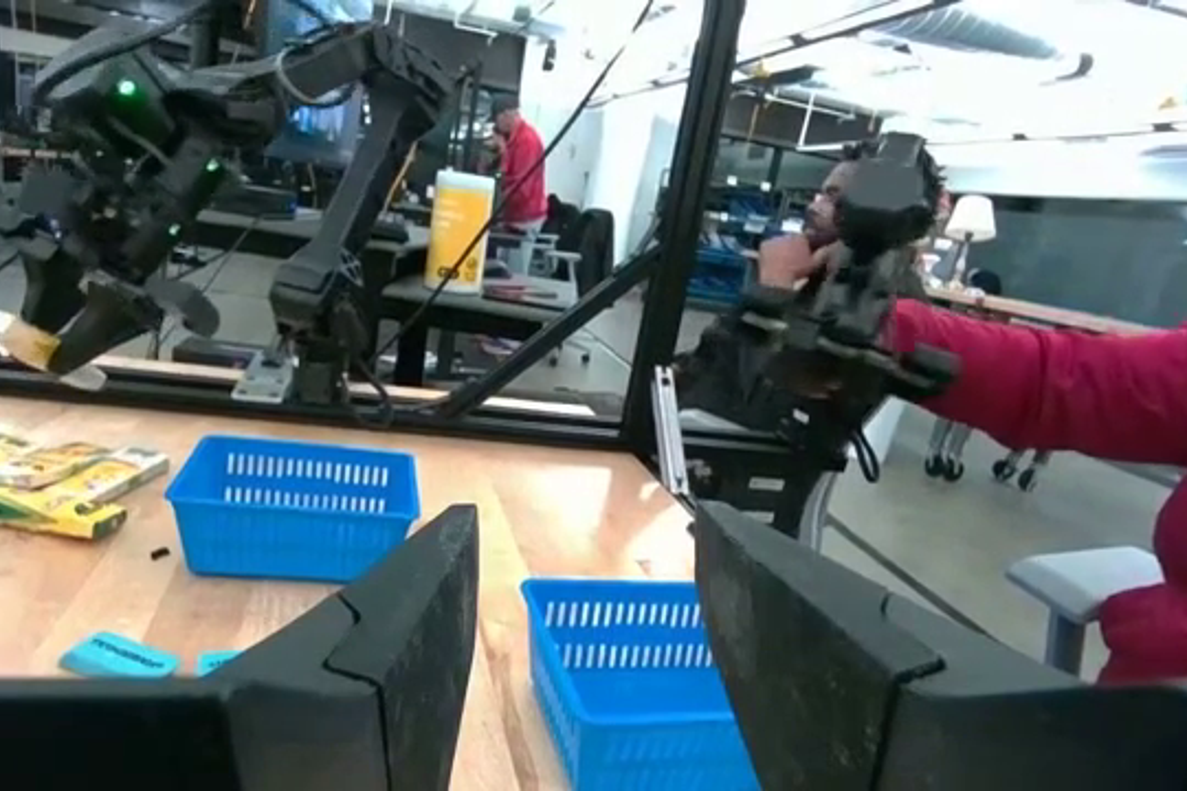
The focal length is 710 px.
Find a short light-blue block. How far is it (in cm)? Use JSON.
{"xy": [106, 658], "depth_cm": 34.5}
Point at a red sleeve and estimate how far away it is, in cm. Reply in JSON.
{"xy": [1060, 392], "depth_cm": 53.4}
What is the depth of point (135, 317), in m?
0.504
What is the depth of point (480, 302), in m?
1.360
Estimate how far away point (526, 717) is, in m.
0.368
